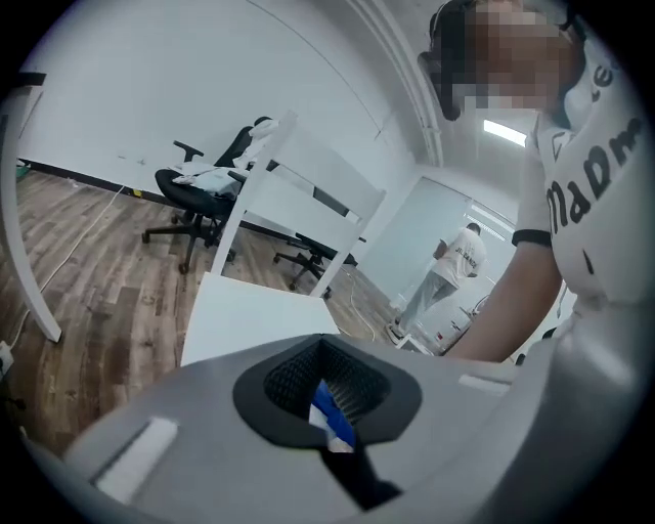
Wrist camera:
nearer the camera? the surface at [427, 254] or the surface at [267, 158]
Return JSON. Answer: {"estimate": "surface at [267, 158]"}
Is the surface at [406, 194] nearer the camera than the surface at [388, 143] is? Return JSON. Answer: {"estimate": false}
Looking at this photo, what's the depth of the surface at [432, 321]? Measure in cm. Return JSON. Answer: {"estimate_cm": 205}
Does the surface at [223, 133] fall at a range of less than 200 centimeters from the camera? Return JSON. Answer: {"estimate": true}
